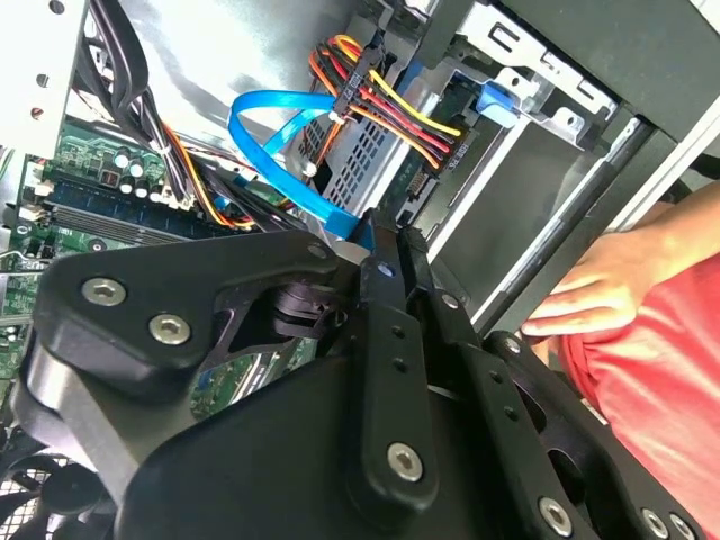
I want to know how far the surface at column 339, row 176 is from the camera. Its depth is about 0.236 m.
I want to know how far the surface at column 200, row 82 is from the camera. Its depth is about 0.284 m.
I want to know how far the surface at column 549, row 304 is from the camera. Its depth is about 0.441 m.
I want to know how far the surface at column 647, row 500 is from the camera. Its depth is about 0.081 m.
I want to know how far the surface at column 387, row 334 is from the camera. Its depth is about 0.087 m.
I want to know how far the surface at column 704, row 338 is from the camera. Its depth is about 0.559 m.
